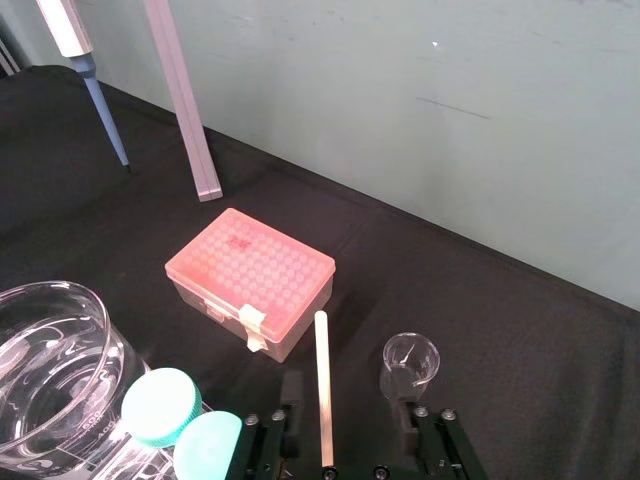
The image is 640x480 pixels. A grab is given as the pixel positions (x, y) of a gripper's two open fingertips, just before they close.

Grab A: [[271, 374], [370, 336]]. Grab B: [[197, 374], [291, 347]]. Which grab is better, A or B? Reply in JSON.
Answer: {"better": "A", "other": "misses"}

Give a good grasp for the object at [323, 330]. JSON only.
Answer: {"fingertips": [[298, 355], [346, 352]]}

